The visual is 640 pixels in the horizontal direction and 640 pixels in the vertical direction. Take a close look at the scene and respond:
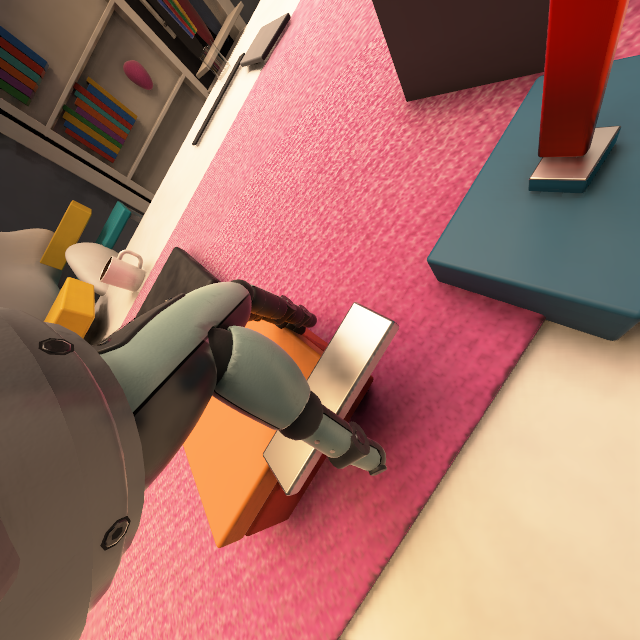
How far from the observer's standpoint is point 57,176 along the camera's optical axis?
205.6 centimetres

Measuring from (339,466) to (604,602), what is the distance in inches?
5.25

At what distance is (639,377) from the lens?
0.399 ft

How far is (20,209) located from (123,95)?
4.127ft

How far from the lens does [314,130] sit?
381mm

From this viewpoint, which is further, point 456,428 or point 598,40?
point 456,428

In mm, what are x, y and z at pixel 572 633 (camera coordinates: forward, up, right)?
(110, -141, 114)

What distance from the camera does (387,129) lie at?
0.280 metres

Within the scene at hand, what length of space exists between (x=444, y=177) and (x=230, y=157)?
0.556 m

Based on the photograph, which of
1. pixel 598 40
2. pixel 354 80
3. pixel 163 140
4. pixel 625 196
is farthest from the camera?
pixel 163 140

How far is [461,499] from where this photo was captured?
5.80 inches

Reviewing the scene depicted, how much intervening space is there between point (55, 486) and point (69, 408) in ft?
0.034

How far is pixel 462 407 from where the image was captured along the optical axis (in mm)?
155

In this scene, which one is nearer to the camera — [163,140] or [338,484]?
[338,484]

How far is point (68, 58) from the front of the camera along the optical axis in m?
1.777

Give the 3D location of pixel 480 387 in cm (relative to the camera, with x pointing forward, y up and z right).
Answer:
(15.2, -4.2, 10.0)

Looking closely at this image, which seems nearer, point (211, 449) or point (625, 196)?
point (625, 196)

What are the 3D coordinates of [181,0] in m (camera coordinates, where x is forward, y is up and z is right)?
(1.902, 2.479, -1.075)

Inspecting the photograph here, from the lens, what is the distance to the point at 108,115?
6.380 ft

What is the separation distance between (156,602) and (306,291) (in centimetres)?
37.2

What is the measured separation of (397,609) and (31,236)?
212.2 cm

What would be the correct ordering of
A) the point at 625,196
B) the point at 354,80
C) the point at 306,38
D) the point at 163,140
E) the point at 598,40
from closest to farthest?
1. the point at 598,40
2. the point at 625,196
3. the point at 354,80
4. the point at 306,38
5. the point at 163,140

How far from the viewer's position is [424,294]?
193 mm
